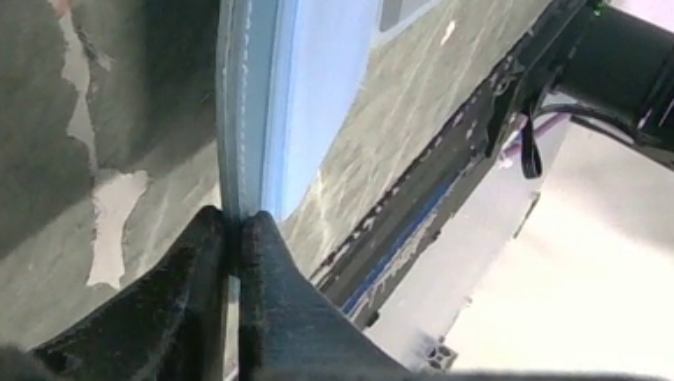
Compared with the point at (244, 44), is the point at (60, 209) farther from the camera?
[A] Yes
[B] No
[A] Yes
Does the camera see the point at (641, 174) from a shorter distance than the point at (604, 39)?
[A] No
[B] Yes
[A] No
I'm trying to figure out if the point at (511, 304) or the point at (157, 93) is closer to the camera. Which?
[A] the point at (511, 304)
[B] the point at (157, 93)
[B] the point at (157, 93)
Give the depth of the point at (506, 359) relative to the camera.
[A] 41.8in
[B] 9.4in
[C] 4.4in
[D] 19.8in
[A] 41.8in
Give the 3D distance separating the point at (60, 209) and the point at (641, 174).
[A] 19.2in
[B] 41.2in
[B] 41.2in
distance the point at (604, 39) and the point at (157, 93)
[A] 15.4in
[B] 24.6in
[A] 15.4in
